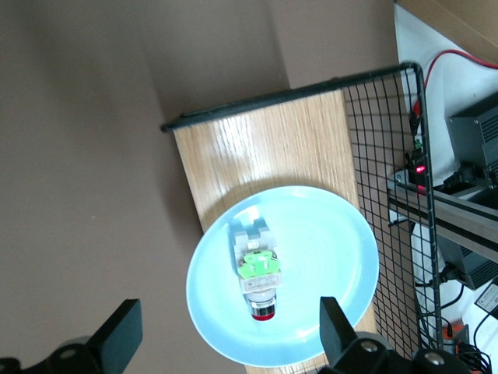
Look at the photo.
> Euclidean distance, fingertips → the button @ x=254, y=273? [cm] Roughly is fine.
10 cm.
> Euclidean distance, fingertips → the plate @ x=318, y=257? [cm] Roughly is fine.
16 cm.
